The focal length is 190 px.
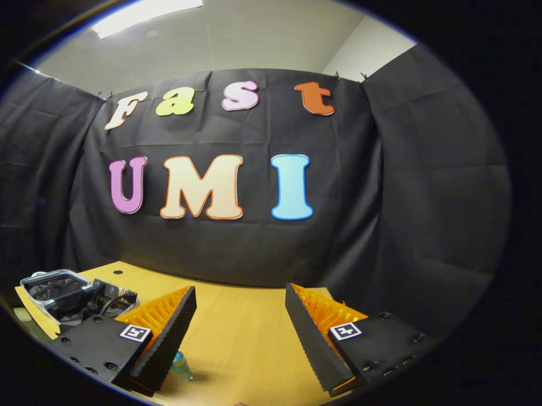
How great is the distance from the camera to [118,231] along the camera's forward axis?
2.252 ft

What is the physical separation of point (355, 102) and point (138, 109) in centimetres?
129.1

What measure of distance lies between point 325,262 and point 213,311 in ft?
1.775

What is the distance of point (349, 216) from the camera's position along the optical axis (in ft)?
2.614

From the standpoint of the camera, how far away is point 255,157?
2.552 ft

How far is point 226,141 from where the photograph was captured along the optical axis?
0.772m

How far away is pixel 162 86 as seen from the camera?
0.771m

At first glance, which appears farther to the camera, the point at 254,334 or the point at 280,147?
the point at 280,147

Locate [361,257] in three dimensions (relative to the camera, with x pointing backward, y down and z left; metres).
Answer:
(-0.794, 0.302, -0.465)

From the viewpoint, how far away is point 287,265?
0.741 m

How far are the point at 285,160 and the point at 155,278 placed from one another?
0.853 m

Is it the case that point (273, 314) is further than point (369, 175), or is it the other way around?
point (369, 175)

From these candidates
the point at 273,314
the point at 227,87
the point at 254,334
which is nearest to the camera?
the point at 254,334

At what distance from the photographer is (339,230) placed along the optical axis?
0.788 m

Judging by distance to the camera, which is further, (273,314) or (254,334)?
(273,314)

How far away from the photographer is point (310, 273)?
75.8 cm

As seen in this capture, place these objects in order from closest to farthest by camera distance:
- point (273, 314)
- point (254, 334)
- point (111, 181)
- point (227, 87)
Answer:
point (254, 334), point (273, 314), point (111, 181), point (227, 87)

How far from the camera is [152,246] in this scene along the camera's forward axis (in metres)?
0.706

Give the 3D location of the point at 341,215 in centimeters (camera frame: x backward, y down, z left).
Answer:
(-78.0, 6.2, -32.1)

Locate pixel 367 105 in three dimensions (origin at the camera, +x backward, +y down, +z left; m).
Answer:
(-0.828, -0.656, -0.608)

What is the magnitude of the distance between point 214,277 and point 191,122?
85.4 cm

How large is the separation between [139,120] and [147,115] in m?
0.057

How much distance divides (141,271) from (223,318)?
0.535 metres
